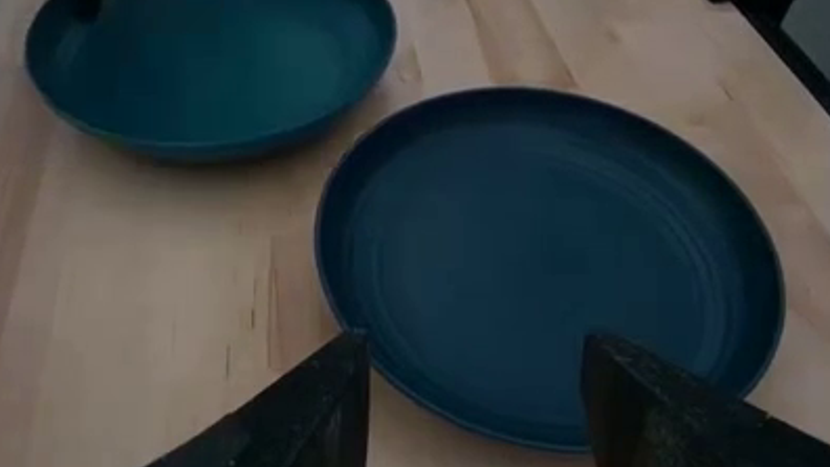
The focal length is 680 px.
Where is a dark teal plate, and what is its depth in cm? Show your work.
Location: (233, 51)
Endpoints: (26, 51), (390, 51)
Apparent size = 390 - 26 = 364 px
Physical size: about 19.3 cm
Depth = focal length * physical size / apparent size = 680 * 19.3 / 364 = 36.1 cm
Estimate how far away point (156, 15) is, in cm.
40.8
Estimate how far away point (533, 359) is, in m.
0.28
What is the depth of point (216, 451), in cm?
6.7
